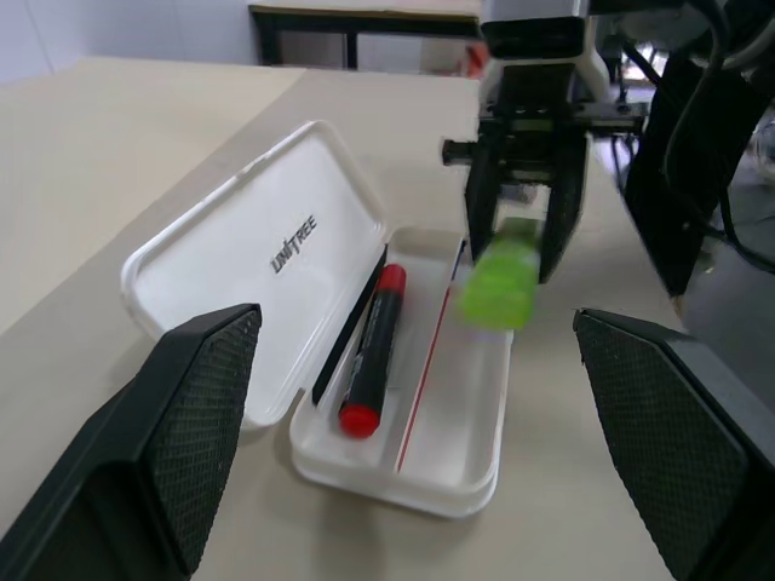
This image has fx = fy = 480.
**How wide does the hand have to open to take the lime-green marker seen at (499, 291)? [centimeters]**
2.8 centimeters.

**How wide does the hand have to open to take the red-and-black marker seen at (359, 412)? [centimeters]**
1.6 centimeters.

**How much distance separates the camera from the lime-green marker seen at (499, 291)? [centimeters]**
20.6 centimeters.

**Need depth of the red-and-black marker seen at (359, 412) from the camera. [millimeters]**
205 millimeters.

